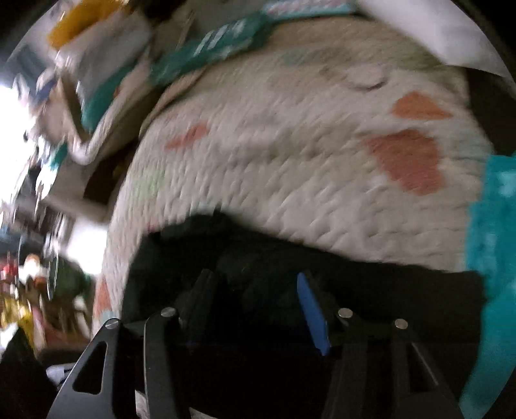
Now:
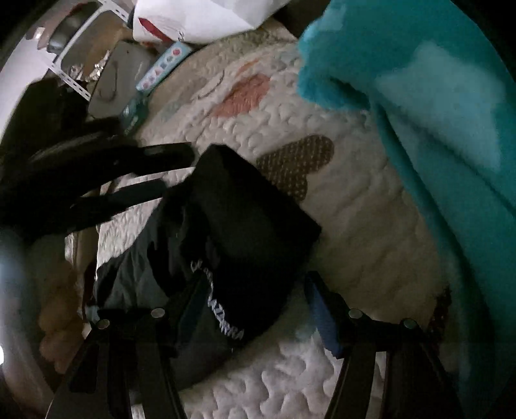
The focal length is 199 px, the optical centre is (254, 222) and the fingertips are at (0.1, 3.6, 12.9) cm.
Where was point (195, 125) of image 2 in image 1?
[338, 138]
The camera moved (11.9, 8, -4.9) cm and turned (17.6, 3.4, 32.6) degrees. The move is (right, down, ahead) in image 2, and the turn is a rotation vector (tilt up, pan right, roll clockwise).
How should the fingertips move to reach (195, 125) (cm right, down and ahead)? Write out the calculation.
In image 1: (338, 138)
Lens distortion: too large to triangulate
Depth by eye ≈ 26.4 cm
Right of the camera ≈ -8.9 cm
Down from the camera ≈ -14.5 cm
From the fingertips = (right, down, depth) - fingertips = (-8.9, -14.5, 26.4) - (0.1, 3.6, 12.9) = (-9.0, -18.1, 13.5) cm
Between the fingers? no
